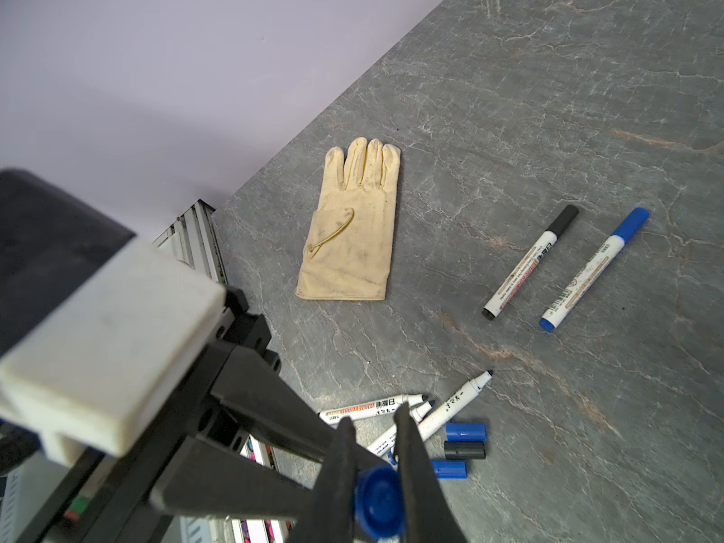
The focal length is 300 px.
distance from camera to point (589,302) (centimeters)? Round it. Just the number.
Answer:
27
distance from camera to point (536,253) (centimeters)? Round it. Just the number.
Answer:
29
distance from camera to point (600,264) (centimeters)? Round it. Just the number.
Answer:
27
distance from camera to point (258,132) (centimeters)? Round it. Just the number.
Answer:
58
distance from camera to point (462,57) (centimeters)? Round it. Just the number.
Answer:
46
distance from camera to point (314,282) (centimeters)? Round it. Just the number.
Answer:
41
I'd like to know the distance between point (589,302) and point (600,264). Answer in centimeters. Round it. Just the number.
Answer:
3
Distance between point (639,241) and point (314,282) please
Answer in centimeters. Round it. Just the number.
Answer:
35
